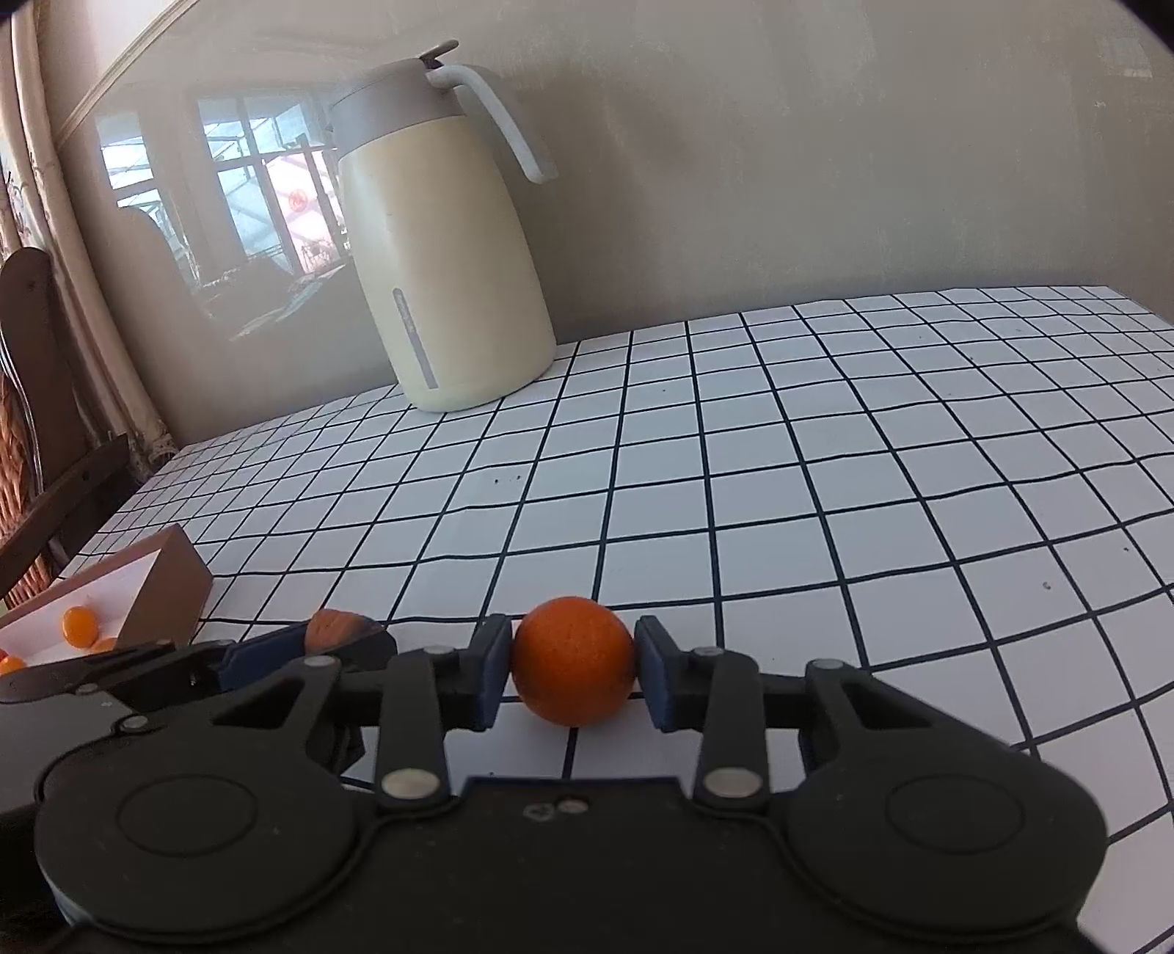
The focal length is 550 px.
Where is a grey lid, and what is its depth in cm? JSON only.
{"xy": [393, 97], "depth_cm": 28.3}
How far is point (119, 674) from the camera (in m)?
0.12
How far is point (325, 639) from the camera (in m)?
0.18
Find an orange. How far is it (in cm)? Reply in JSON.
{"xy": [572, 660], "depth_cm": 12.4}
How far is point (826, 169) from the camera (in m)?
0.37
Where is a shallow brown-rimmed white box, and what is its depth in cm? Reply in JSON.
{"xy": [148, 591], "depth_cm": 22.4}
